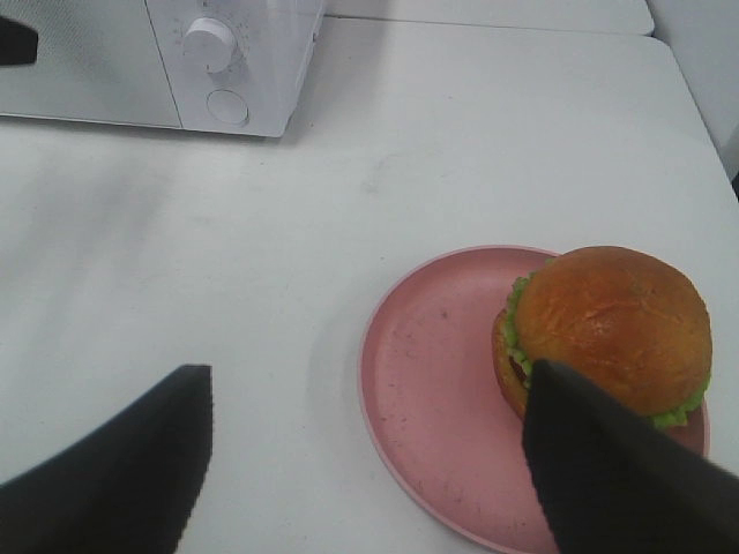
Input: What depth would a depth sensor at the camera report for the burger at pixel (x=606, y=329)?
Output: approx. 0.286 m
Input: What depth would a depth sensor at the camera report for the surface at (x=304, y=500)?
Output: approx. 0.344 m
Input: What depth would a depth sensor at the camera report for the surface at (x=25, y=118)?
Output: approx. 0.566 m
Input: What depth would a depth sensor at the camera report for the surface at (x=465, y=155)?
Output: approx. 0.547 m
